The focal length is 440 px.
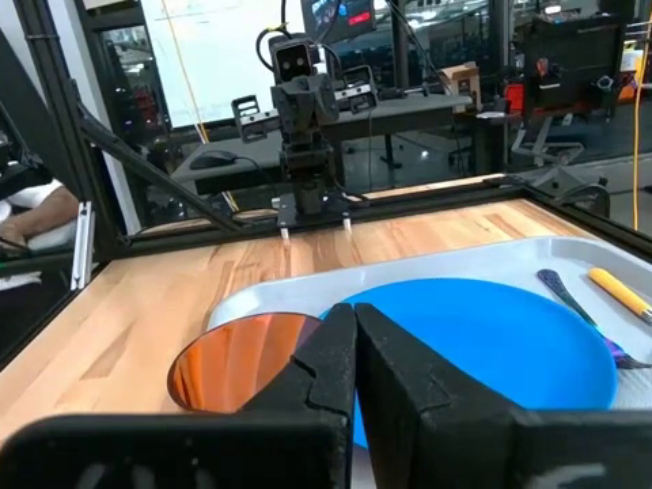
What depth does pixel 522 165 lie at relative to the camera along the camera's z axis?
3510 millimetres

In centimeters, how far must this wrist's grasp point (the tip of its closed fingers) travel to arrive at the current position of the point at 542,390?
28.8

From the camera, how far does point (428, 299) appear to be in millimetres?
454

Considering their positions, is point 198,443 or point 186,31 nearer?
point 198,443

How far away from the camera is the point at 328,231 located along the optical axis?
0.746 meters

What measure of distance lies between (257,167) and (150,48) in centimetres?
233.5

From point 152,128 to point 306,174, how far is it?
3146 mm

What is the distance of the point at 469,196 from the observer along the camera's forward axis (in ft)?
2.546

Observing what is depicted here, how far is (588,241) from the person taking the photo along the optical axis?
0.541m

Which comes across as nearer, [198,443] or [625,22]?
[198,443]

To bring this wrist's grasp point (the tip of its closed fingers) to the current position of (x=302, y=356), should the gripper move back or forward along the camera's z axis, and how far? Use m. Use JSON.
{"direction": "back", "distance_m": 0.035}

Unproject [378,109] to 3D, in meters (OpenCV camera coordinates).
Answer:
(0.139, -0.362, 1.186)

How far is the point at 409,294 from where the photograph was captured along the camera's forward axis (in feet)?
1.516

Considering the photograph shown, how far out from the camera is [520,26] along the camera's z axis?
85.80 inches

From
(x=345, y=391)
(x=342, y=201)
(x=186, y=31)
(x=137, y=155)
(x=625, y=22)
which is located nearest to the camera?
(x=345, y=391)

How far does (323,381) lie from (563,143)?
3.783 meters

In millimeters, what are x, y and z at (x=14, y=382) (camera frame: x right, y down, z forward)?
(-321, 142, 441)

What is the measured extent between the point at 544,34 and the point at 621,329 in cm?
208.5

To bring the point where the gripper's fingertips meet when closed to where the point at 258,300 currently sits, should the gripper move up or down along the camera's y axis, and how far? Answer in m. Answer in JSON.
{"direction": "down", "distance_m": 0.050}

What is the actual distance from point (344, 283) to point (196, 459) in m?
0.519

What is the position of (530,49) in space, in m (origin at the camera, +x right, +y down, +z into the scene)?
(0.959, -0.916, 2.082)

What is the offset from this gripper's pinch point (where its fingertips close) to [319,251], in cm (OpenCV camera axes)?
(-1.7, -0.7, 55.6)

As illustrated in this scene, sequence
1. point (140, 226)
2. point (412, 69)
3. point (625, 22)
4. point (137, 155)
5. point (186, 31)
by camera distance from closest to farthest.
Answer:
point (137, 155) → point (140, 226) → point (412, 69) → point (625, 22) → point (186, 31)

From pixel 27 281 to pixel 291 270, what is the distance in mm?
515

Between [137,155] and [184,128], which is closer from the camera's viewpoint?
[137,155]

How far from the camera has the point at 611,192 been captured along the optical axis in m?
3.305

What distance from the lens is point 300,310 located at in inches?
20.13
